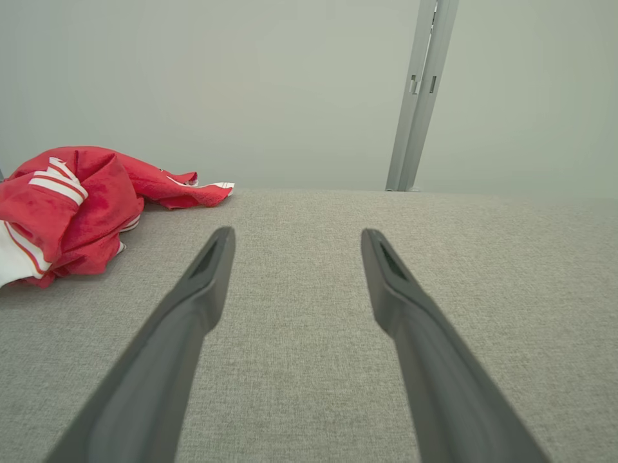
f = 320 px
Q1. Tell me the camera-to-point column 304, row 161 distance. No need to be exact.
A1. 75 cm

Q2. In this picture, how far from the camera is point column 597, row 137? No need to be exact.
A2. 76 cm

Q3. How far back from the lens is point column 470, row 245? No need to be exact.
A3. 35 cm

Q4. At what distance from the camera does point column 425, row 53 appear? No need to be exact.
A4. 65 cm

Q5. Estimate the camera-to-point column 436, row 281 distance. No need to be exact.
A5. 30 cm

